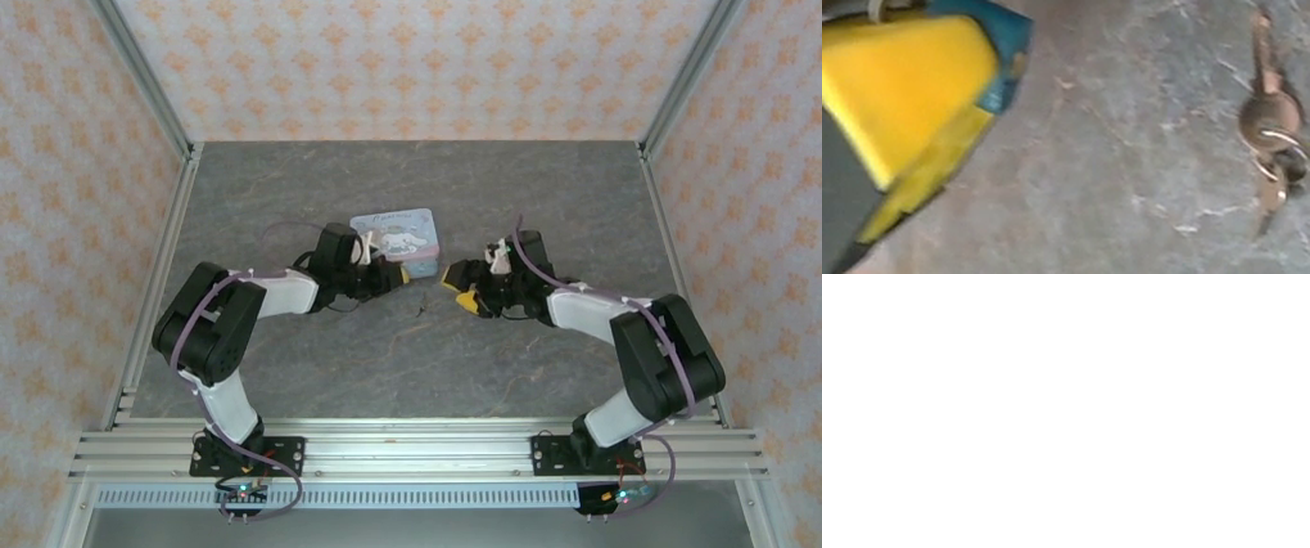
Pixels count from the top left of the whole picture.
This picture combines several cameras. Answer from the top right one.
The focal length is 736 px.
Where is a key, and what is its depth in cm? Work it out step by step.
Location: (1271, 121)
Endpoints: (1251, 18), (1286, 200)
Size in the image = √((1286 − 1251)² + (200 − 18)²) = 185 px
Real size ≈ 4.3 cm
Distance = focal length × real size / size in the image = 736 × 4.3 / 185 = 17.1 cm
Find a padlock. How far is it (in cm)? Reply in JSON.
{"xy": [984, 23], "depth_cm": 17.0}
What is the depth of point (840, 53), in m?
0.157
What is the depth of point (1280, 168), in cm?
17.2
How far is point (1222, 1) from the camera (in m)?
0.175
